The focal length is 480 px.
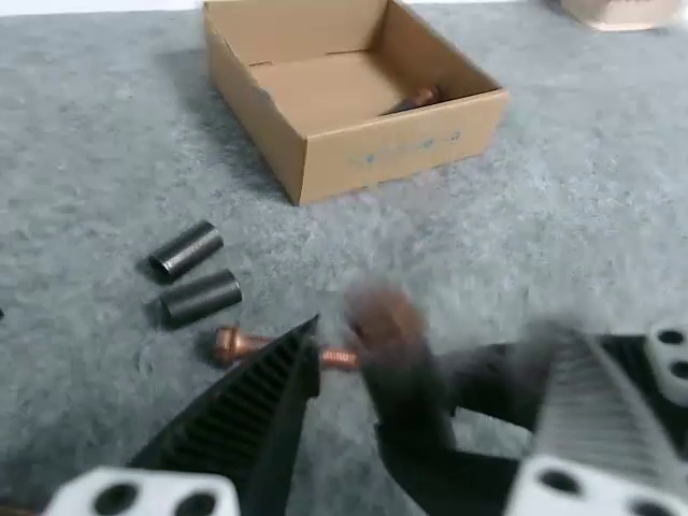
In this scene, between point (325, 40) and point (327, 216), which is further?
point (325, 40)

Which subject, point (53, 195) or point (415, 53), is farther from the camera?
point (415, 53)

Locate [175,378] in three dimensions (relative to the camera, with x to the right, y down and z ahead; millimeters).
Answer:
(-68, 49, 199)

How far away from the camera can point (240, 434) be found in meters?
0.088

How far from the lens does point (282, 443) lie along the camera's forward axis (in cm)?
9.7

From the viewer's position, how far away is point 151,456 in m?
0.081

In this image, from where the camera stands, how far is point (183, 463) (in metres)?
0.079

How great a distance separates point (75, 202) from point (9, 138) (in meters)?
0.062

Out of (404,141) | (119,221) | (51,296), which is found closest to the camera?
(51,296)

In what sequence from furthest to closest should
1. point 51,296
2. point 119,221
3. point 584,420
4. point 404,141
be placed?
point 404,141 > point 119,221 > point 51,296 > point 584,420

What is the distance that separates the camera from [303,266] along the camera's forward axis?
0.790 feet

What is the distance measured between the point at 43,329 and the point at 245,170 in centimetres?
12.8

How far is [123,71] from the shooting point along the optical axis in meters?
0.309

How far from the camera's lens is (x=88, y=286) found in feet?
0.708

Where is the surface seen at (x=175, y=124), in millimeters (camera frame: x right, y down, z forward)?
(-99, -80, 289)

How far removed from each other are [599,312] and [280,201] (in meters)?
0.179

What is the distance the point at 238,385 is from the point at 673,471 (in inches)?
3.02

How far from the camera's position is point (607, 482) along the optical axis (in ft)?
0.226

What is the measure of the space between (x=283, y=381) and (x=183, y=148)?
208mm

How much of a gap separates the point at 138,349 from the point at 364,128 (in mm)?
150

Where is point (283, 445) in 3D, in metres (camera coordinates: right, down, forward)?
(-0.012, 0.038, 0.098)

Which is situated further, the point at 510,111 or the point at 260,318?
the point at 510,111

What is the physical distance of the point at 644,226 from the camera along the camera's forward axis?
300 mm
